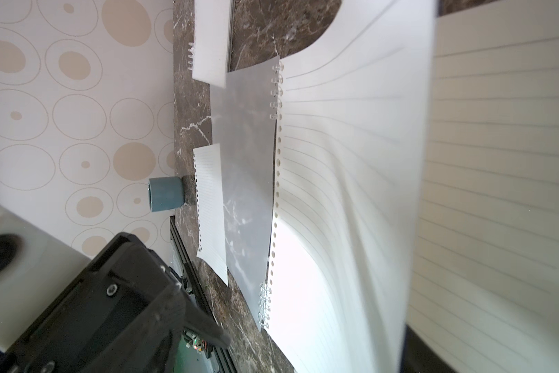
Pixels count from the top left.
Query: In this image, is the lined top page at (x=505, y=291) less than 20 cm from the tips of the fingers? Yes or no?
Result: yes
